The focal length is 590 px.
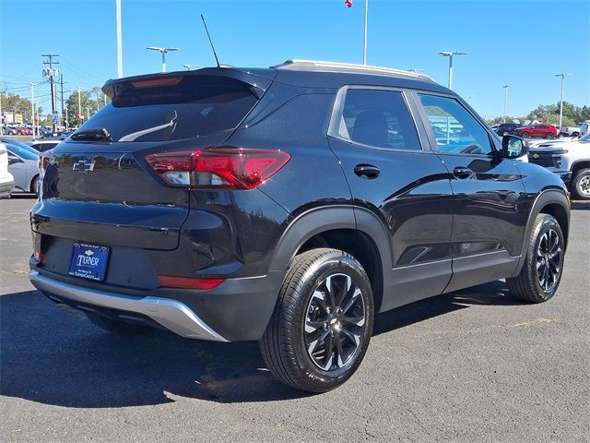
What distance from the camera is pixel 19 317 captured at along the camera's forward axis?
4926mm

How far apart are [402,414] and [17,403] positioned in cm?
217

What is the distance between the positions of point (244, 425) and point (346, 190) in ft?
4.69

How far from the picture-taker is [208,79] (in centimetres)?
345

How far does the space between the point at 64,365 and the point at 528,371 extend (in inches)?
120

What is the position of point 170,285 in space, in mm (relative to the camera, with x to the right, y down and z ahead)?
(-648, 332, 3070)

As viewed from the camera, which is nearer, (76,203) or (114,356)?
(76,203)

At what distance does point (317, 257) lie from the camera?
3.37 metres

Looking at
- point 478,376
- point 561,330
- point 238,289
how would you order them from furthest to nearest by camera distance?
point 561,330 > point 478,376 > point 238,289

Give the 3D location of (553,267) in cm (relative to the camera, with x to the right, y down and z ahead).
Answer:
(247, 44, 564)

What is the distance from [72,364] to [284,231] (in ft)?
6.12

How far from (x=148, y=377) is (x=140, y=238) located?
3.57 ft

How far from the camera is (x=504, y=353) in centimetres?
420

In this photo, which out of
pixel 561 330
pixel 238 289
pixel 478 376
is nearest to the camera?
pixel 238 289

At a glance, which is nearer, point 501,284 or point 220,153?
point 220,153

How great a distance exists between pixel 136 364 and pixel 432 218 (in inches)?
88.5

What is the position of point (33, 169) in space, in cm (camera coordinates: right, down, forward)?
(-628, -125, 1421)

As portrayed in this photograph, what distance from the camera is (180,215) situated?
120 inches

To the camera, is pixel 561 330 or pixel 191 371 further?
pixel 561 330

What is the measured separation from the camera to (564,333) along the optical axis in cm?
468

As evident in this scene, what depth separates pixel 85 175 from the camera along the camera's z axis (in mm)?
3451

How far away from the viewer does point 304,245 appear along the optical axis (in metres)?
3.51

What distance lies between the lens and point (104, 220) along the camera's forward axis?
327 centimetres
